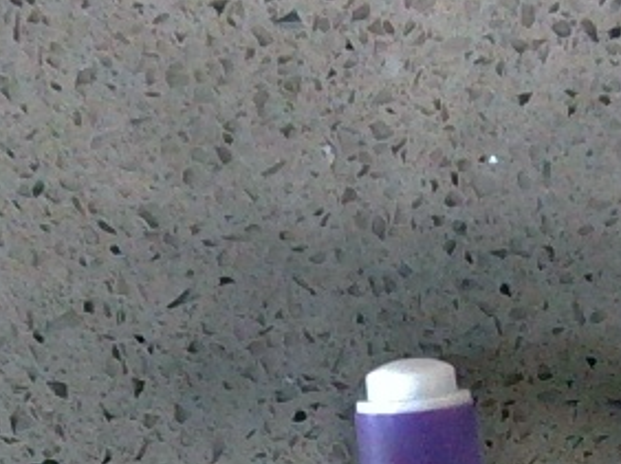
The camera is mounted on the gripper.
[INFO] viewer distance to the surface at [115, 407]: 12.4 centimetres
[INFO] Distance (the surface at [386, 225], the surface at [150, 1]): 4.8 centimetres
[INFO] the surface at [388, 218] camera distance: 12.5 centimetres
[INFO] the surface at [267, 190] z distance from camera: 12.7 centimetres
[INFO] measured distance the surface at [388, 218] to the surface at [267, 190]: 1.8 centimetres
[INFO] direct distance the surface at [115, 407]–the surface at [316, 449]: 2.9 centimetres
